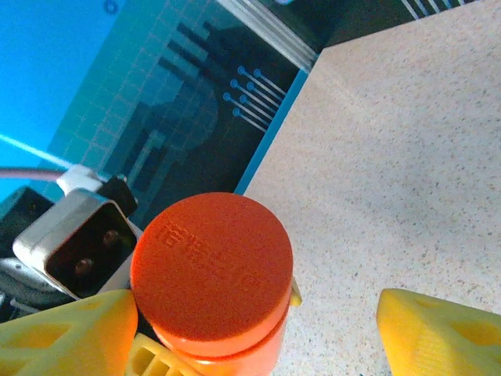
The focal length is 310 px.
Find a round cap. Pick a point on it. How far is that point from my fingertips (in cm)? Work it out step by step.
Where the fingertips would meet: at (256, 305), depth ~ 9.3 cm
Round cap: at (211, 270), depth ~ 9.3 cm
Ahead = object depth - fingertip depth = 9.3 - 9.3 = 0.0 cm
Right of the fingertips ~ -1.3 cm
Down from the fingertips ~ -1.1 cm
Straight-line distance = sqrt(ahead**2 + right**2 + down**2) = sqrt(0.0**2 + (-1.3)**2 + (-1.1)**2) = 1.7 cm
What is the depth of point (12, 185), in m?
0.60
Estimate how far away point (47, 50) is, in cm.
58.5
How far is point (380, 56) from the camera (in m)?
0.54
